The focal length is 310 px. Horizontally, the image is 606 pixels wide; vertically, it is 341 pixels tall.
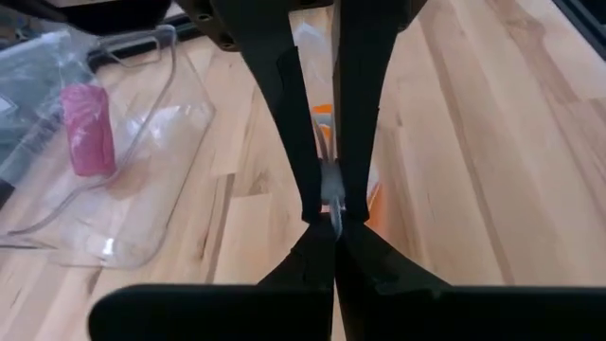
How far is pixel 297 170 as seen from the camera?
0.326 feet

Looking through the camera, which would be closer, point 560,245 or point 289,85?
point 289,85

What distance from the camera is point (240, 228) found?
0.297 metres

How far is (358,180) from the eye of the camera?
0.099 metres

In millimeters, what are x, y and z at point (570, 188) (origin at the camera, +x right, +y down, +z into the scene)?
(201, 12, 230)

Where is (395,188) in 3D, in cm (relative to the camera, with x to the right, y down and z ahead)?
(8.0, 1.4, 27.3)

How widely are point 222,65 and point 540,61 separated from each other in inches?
16.30

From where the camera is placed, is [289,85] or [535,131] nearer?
[289,85]

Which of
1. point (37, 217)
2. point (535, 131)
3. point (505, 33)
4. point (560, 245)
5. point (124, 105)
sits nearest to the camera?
point (560, 245)

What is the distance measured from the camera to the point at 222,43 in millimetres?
101

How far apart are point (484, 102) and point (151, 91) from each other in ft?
1.566

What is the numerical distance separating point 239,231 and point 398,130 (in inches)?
7.38

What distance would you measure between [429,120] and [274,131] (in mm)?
171

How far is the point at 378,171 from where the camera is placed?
289mm

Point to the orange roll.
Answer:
(371,193)

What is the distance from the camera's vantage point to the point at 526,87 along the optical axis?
29.5cm

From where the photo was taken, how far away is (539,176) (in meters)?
0.243

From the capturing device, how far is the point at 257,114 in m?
0.389
